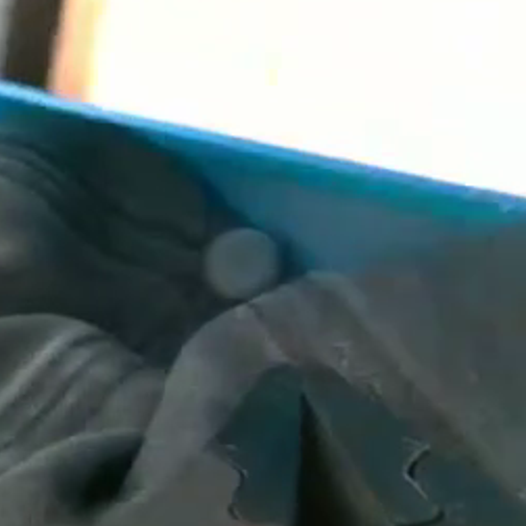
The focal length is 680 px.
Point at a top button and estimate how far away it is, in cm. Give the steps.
Location: (243, 261)
Endpoints: (205, 264), (280, 264)
Apparent size = 280 - 205 = 75 px
True size ≈ 1.6 cm
Distance from the camera = focal length · true size / apparent size = 680 · 1.6 / 75 = 14.5 cm
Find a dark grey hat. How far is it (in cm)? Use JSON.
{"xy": [26, 362], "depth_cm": 11.5}
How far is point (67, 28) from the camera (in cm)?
17.9
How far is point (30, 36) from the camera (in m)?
0.18
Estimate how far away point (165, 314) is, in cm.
13.7
